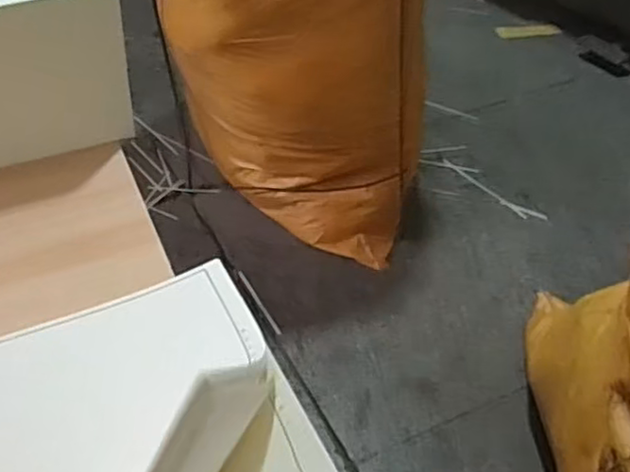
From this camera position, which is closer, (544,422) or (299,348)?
(544,422)

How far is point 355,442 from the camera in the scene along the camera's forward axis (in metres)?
1.50

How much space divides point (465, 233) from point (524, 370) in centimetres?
49.6

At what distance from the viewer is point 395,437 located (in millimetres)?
1505

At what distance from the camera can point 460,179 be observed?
2223 millimetres

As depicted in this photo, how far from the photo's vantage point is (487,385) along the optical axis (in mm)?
1601

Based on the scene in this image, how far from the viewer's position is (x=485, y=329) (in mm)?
1743

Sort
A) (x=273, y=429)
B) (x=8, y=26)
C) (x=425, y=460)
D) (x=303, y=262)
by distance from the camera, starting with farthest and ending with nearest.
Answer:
(x=303, y=262) → (x=425, y=460) → (x=8, y=26) → (x=273, y=429)

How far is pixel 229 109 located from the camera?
1759 mm

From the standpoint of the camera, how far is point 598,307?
1.43 metres

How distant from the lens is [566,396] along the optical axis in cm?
135.8

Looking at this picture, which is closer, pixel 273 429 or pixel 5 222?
pixel 273 429

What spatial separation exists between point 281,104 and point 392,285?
1.951ft

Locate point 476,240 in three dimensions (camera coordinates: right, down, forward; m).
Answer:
(0.462, 0.006, 1.990)

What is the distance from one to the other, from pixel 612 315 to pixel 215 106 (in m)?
1.06

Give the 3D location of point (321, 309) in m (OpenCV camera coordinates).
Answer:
(0.010, 0.190, 1.764)

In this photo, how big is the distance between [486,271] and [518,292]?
100mm

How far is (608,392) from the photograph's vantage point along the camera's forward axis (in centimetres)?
121.4

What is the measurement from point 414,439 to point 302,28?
39.07 inches

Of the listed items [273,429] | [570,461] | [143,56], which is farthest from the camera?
[143,56]

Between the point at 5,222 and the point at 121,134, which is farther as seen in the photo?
the point at 121,134

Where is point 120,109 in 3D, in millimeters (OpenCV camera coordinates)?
(-302, -197, 965)

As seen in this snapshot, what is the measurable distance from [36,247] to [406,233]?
4.446 ft
